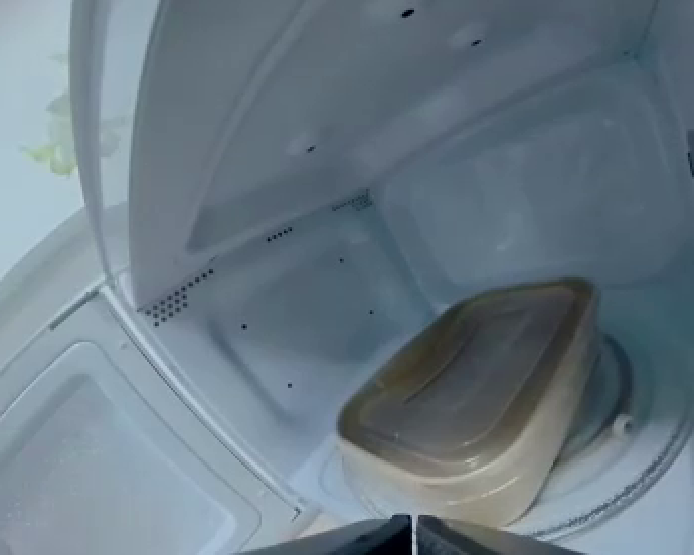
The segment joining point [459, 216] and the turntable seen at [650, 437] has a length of 26.5 cm.
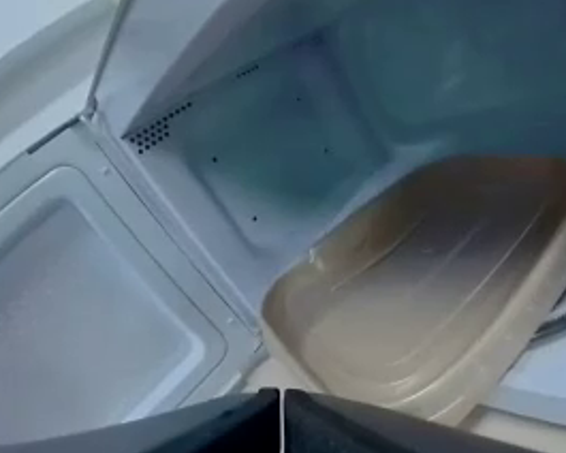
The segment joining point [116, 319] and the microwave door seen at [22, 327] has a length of 7.0 cm.
